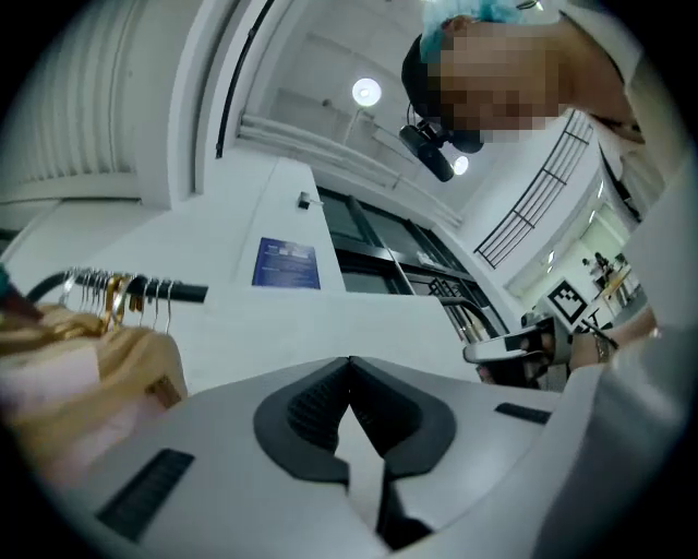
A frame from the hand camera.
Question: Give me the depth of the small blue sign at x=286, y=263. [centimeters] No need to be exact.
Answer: 77 centimeters.

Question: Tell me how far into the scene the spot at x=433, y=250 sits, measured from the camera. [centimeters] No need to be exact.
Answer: 319 centimeters.

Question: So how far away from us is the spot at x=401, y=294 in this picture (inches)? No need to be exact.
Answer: 67 inches.

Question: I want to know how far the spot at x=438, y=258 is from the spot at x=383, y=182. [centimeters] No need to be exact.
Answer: 201 centimeters.

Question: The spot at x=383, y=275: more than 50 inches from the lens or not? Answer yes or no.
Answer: Yes.

